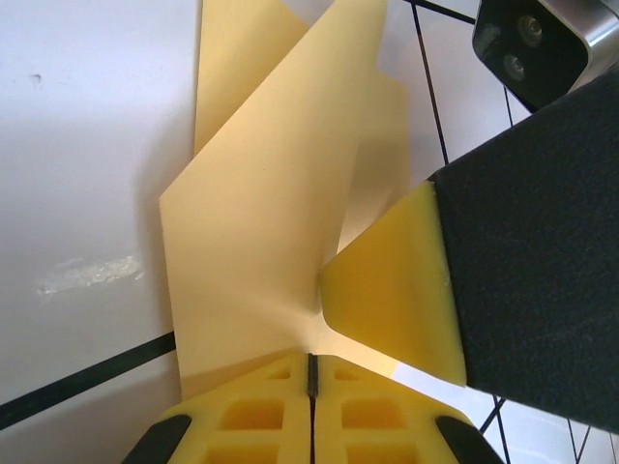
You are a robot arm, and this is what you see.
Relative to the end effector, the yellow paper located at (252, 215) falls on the left.
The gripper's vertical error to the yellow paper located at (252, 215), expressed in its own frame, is 1.3 inches up.
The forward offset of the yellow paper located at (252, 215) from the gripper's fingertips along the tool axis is 1 inch.
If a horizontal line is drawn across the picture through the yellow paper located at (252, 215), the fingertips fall below it.
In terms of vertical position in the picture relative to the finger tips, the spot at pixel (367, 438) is further down.
